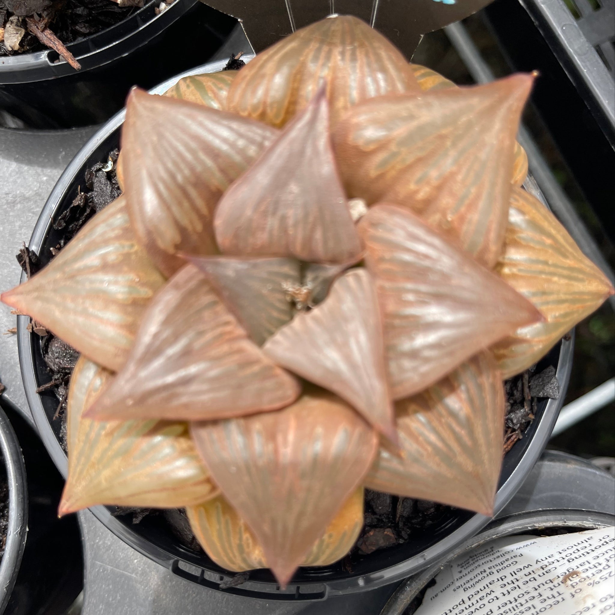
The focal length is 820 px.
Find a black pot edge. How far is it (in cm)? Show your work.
Location: (172, 559)
Endpoints: (21, 279), (478, 529)
Size in pixels = sqrt((478 - 21)**2 + (529 - 279)**2) = 521 px
Real size ~ 10.5 cm
Distance = focal length * real size / size in pixels = 820 * 10.5 / 521 = 16.5 cm
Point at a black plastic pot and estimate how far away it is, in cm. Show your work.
Location: (262, 579)
Endpoints: (21, 316), (443, 553)
Size in pixels = sqrt((443 - 21)**2 + (553 - 316)**2) = 484 px
Real size ~ 9.7 cm
Distance = focal length * real size / size in pixels = 820 * 9.7 / 484 = 16.4 cm
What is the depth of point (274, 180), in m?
0.118
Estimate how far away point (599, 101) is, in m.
0.182
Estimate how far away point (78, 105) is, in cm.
21.6
